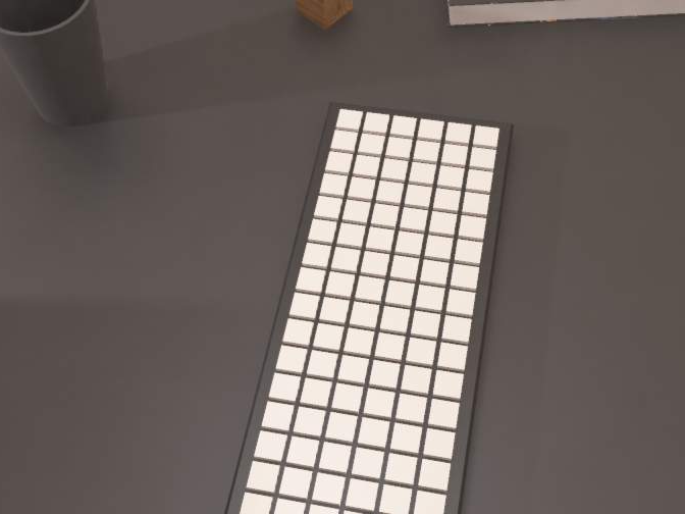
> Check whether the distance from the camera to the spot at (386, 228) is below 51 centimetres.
no
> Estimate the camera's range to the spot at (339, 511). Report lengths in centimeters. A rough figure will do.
60 centimetres
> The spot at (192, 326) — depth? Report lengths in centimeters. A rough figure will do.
68 centimetres
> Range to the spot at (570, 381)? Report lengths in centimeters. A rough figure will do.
65 centimetres
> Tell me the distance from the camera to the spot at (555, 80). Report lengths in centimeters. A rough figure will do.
78 centimetres
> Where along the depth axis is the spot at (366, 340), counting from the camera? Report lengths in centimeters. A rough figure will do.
65 centimetres
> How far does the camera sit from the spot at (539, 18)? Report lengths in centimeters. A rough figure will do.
81 centimetres
